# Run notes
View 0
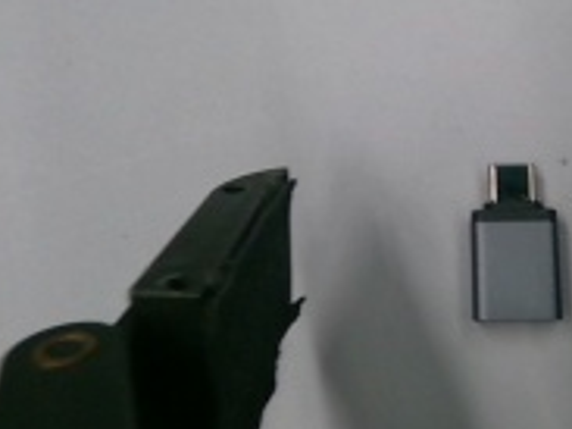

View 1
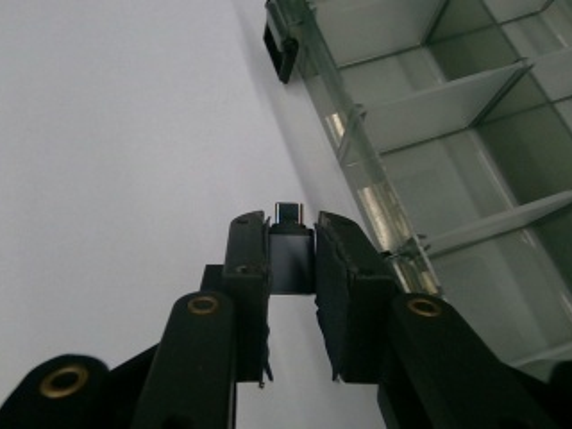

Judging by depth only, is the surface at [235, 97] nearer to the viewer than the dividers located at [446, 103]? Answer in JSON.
{"estimate": false}
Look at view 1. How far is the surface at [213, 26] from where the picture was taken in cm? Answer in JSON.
{"estimate_cm": 19.8}
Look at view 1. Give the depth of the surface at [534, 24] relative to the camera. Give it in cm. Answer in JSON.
{"estimate_cm": 20.2}
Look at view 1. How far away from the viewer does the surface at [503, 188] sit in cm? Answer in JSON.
{"estimate_cm": 17.1}
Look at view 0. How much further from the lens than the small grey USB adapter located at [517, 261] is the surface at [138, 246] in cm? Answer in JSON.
{"estimate_cm": 2.6}
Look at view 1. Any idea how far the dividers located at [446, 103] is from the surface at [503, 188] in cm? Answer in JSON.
{"estimate_cm": 5.0}
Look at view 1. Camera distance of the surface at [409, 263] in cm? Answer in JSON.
{"estimate_cm": 12.5}
